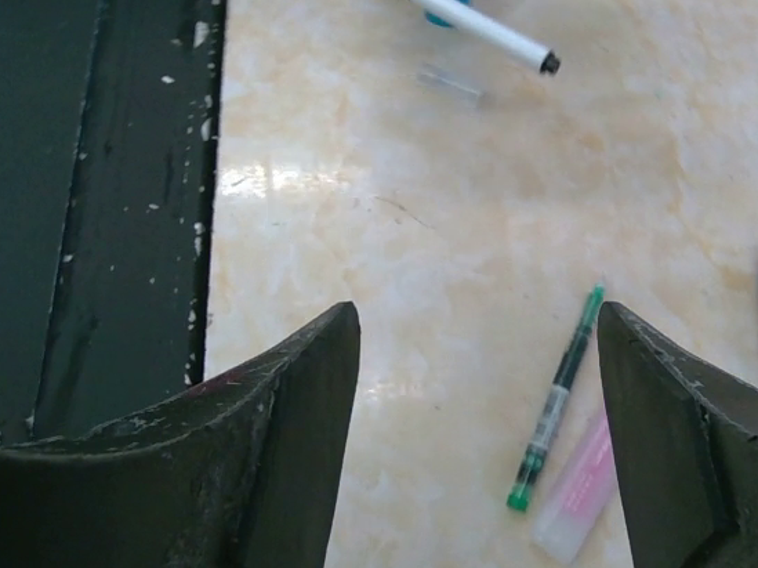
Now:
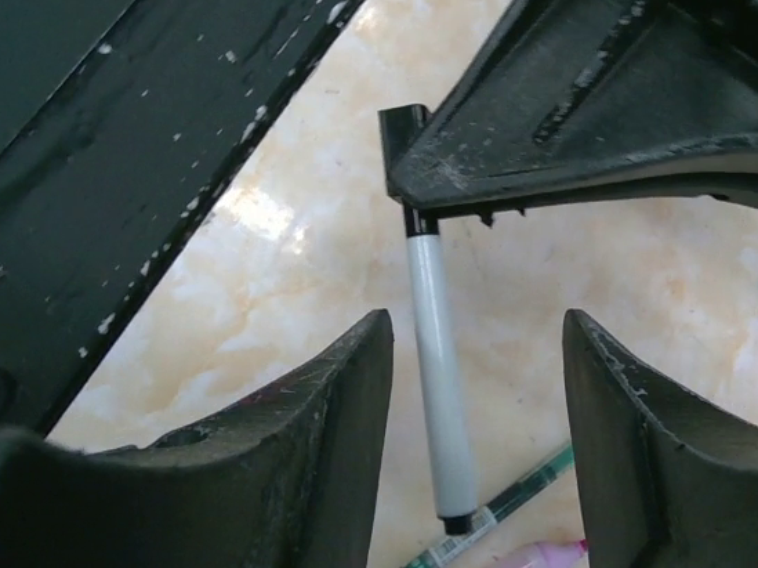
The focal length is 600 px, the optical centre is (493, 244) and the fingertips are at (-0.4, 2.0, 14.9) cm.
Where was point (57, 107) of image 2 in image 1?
[61, 312]
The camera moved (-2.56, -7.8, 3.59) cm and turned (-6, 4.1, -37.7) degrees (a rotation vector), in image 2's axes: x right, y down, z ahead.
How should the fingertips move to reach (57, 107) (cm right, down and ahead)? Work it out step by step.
Same point in image 1: (61, 312)
Lens distortion: small
With the camera's turn undone = (61, 312) rotated by (6, -4.1, 37.7) degrees = (60, -58)
Shift in y = -58 - 107 = -165 px
Pixels from centre = -58 - 244 = -302 px
Depth = (focal length · move down - pixels from centre · move ahead) / shift = (600 · (-7.8) - (-302) · 3.59) / (-165) = (-4680 - (-1084.18)) / (-165) = -3595.82 / (-165) = 21.8 cm
Right of the camera ≈ -16.1 cm
Down from the camera ≈ -5.1 cm
Offset = (right, down, depth) - fingertips = (-16.1, -5.1, 21.8) - (-0.4, 2.0, 14.9) = (-15.7, -7.1, 6.9) cm
Between the fingers? no
